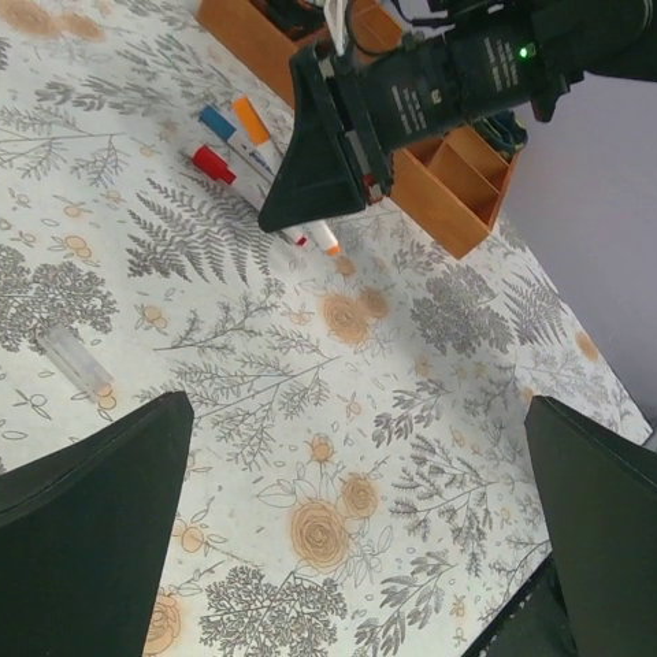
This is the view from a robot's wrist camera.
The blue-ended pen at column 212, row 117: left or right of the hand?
left
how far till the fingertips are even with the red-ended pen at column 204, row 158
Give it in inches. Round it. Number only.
12
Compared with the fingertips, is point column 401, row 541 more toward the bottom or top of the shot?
bottom
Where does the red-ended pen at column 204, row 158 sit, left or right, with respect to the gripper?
left
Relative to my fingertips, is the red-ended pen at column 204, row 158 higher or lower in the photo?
higher
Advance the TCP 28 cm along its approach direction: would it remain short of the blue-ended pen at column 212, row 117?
yes
